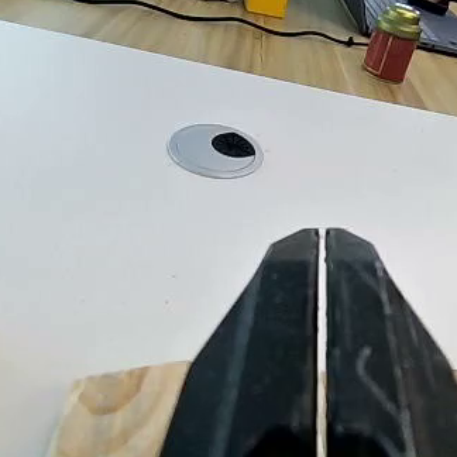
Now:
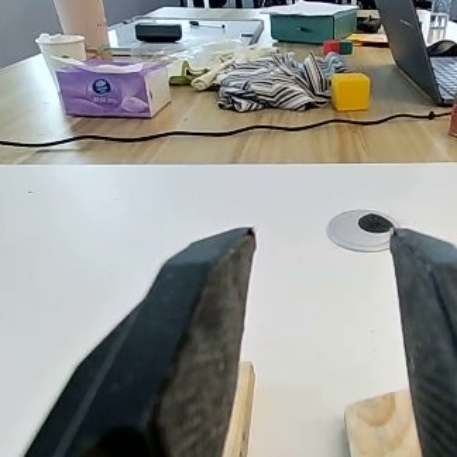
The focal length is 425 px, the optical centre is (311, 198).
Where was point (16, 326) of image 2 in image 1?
out of view
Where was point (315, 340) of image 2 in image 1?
[91, 281]
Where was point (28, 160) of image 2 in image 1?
out of view
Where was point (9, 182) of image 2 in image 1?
out of view
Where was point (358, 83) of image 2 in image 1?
out of view
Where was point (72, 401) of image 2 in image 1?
on the gripper
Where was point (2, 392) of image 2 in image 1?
out of view
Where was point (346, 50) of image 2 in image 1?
out of view
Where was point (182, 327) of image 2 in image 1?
on the gripper
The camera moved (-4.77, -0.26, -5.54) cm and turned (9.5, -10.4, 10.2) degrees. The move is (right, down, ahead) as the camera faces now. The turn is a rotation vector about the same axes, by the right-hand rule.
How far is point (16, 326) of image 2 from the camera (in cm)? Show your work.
In image 1: out of view, so can't triangulate
Depth ≈ 23.3 cm
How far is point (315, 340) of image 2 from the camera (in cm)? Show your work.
In image 1: (91, 281)
Lens distortion: small
Corrected for the turn = (91, 281) rotated by (-9.5, 10.4, -10.2) degrees = (196, 379)
Disparity in x = 196 − 315 = -119 px
Pixels from centre = 196 − 311 = -115 px
Depth = (focal length × move right − pixels from centre × move ahead) / disparity = (425 × (-4.77) − (-115) × (-5.54)) / (-119) = (-2027.25 − 637.1) / (-119) = -2664.35 / (-119) = 22.4 cm
